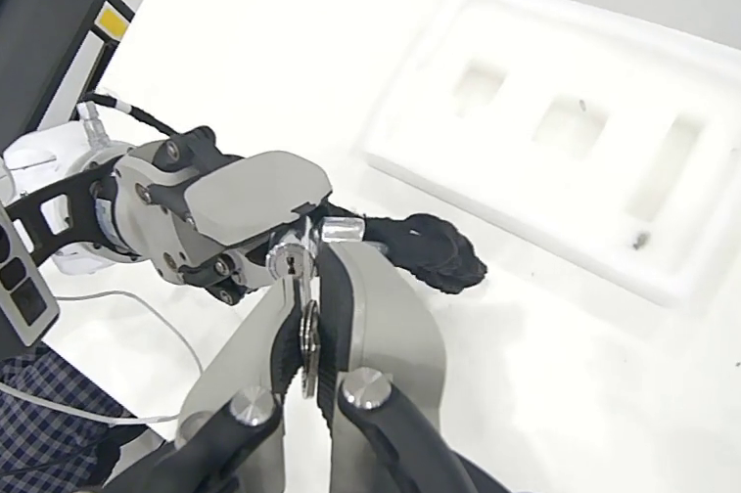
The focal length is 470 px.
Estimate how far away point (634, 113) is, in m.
0.394
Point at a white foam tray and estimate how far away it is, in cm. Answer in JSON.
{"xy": [418, 101], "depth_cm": 45.5}
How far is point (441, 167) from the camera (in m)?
0.436
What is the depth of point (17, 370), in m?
0.722
